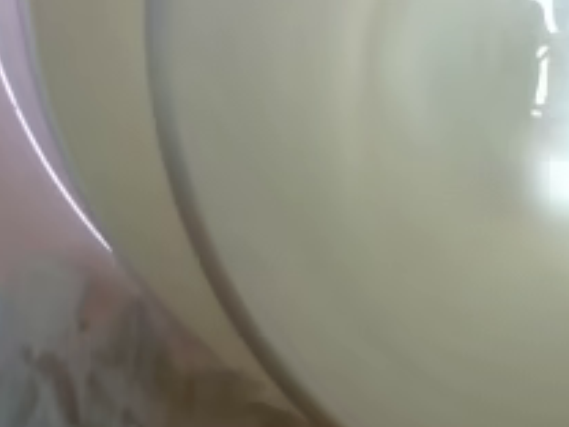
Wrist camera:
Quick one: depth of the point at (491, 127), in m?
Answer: 0.142
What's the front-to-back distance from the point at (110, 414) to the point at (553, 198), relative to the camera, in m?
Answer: 0.022
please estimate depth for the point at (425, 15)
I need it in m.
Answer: 0.141
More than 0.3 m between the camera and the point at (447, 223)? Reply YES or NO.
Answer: NO
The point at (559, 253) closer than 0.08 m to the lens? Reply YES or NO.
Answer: NO
